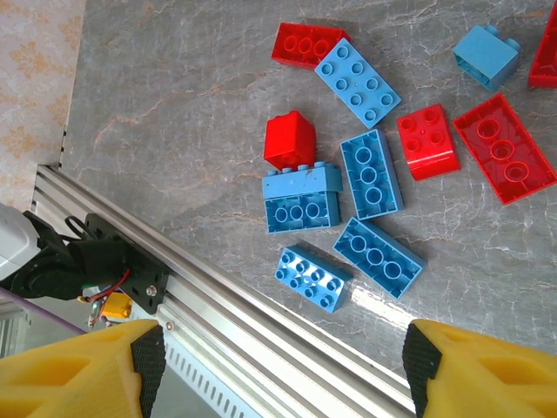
In the camera image, which side of the hand is the small blue brick located at 345,71 on: right or left?
(A) left (B) right

B

Is the hand placed to the right of the light blue brick located at 319,282?
(A) No (B) Yes

A

With respect to the image's vertical axis, is the small blue brick located at 345,71 displaced down or up from the light blue brick located at 319,282?
(A) up (B) down

A

